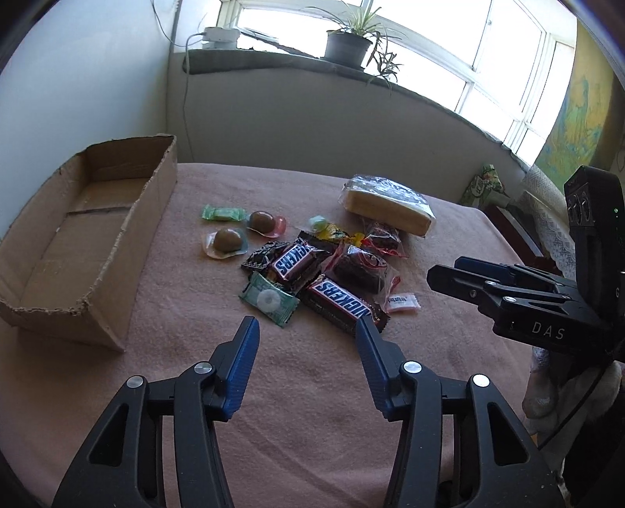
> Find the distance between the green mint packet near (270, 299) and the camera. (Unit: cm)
18.4
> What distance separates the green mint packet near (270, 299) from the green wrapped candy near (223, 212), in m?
0.122
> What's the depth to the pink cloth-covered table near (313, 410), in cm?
13.8
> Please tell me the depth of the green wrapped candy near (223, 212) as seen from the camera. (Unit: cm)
24.9
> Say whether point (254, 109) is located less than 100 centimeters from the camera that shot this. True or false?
True.
